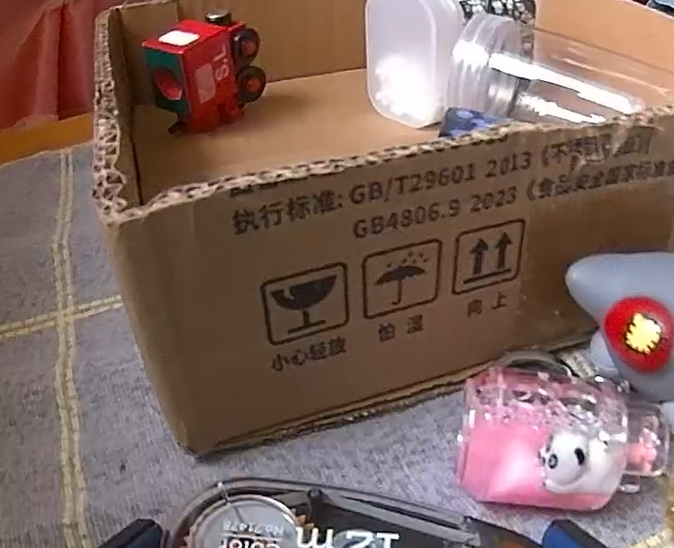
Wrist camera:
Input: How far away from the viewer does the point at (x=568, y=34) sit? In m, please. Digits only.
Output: 0.351
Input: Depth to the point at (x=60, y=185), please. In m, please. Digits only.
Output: 0.302
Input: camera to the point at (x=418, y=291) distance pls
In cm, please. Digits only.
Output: 16.4
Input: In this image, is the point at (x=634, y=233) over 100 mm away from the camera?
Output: Yes
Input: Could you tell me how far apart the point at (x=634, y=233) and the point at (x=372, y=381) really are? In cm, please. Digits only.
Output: 8.7
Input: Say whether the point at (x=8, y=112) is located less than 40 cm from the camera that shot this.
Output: No
